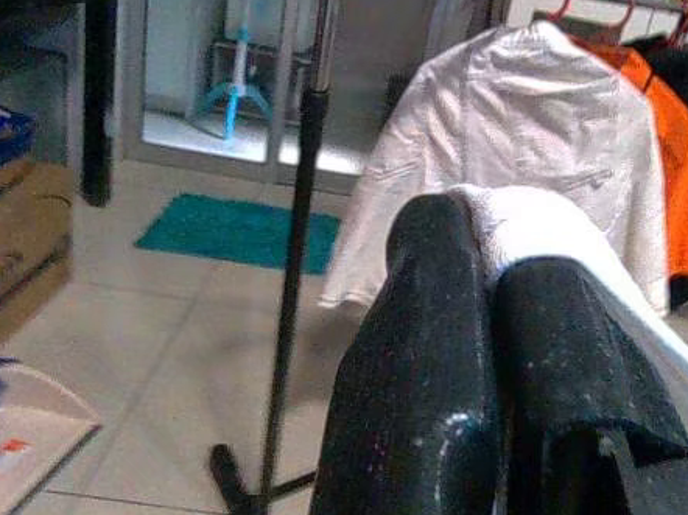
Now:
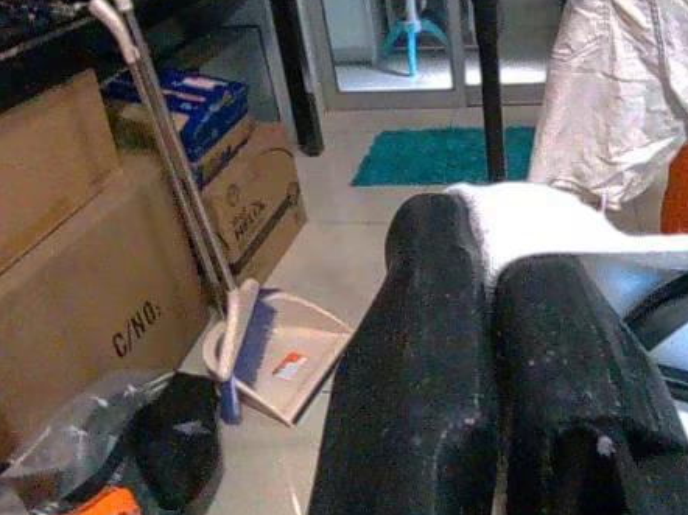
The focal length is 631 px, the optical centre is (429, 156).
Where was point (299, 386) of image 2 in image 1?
[13, 483]
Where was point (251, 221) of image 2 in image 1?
[0, 275]
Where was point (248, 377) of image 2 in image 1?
out of view
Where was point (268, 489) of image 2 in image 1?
out of view
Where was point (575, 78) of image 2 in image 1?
[383, 198]
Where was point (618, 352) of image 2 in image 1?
on the gripper
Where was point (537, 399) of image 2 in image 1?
on the gripper
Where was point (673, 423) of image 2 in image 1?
on the gripper
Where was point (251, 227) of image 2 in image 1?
out of view
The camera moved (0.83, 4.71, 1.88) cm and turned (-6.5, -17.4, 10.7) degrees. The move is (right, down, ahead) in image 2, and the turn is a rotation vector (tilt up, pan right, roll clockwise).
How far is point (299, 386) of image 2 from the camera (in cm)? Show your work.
Same point in image 1: (13, 483)
Lens distortion: small
Corrected for the turn = (13, 483) rotated by (6.5, 17.4, -10.7) degrees = (308, 408)
Disparity in y = 408 − 386 = 22 px
Pixels from centre = 408 − 156 = 252 px
Depth = (focal length × move down − pixels from centre × move ahead) ÷ disparity = (631 × 4.71 − 252 × 1.88) ÷ 22 = (2972.01 − 473.76) ÷ 22 = 2498.25 ÷ 22 = 113.6 cm
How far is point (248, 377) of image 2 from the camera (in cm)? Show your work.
Same point in image 1: out of view, so can't triangulate
Estimated depth ≈ 112.7 cm
